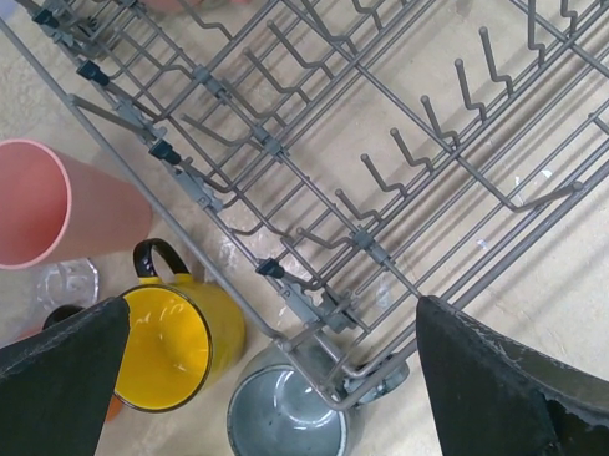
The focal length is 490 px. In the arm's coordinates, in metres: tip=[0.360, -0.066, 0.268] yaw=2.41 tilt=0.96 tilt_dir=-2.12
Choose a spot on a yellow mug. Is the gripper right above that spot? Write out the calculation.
Yellow mug: at (187, 324)
Spot straight below the gripper: (358, 289)
Offset right in the image ≈ -0.148 m
Offset up in the image ≈ -0.032 m
Image right, in the arm's axes = (cos(yaw), sin(yaw)) = (cos(2.41), sin(2.41)) = (-0.744, 0.668)
Image up, in the arm's axes = (-sin(yaw), cos(yaw)) = (-0.668, -0.744)
Move = offset right × image right + offset up × image up = -0.148 × (-0.744, 0.668) + (-0.032) × (-0.668, -0.744) = (0.131, -0.075) m
New position = tip + move = (0.360, -0.066) + (0.131, -0.075) = (0.491, -0.141) m
Length of the move = √(0.131² + (-0.075)²) = 0.151 m
Lined up (within 0.02 m)? 0.151 ≥ 0.02, so no
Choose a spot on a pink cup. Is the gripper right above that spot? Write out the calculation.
Pink cup: at (35, 206)
Spot straight below the gripper: (358, 289)
Offset right in the image ≈ -0.245 m
Offset up in the image ≈ 0.063 m
Image right, in the arm's axes = (cos(yaw), sin(yaw)) = (cos(2.41), sin(2.41)) = (-0.744, 0.668)
Image up, in the arm's axes = (-sin(yaw), cos(yaw)) = (-0.668, -0.744)
Move = offset right × image right + offset up × image up = -0.245 × (-0.744, 0.668) + 0.063 × (-0.668, -0.744) = (0.140, -0.211) m
New position = tip + move = (0.360, -0.066) + (0.140, -0.211) = (0.500, -0.277) m
Length of the move = √(0.140² + (-0.211)²) = 0.253 m
Lined up (within 0.02 m)? 0.253 ≥ 0.02, so no
